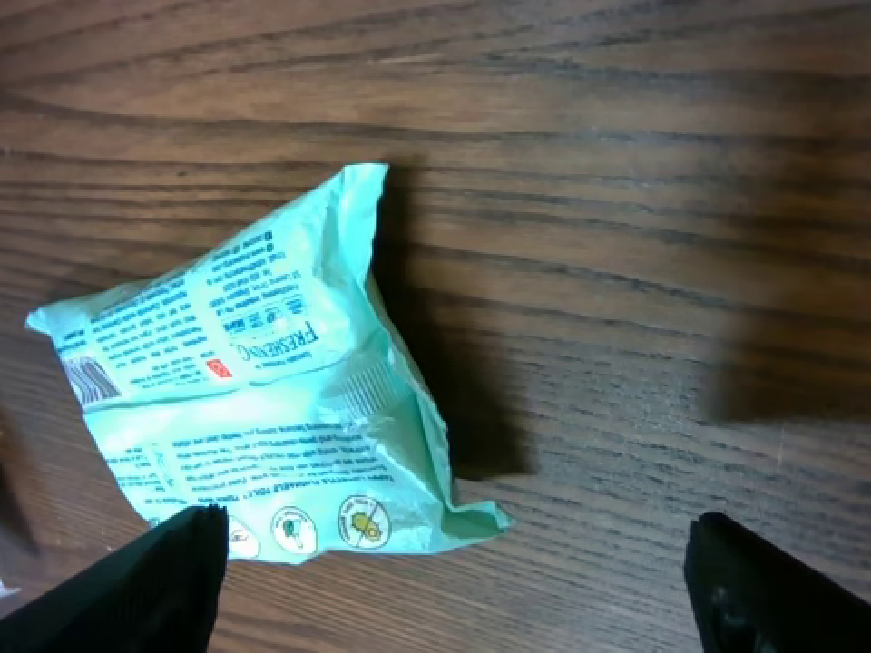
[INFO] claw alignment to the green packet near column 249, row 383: Left: 43 mm, up: 10 mm
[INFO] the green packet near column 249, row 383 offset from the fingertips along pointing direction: 33 mm
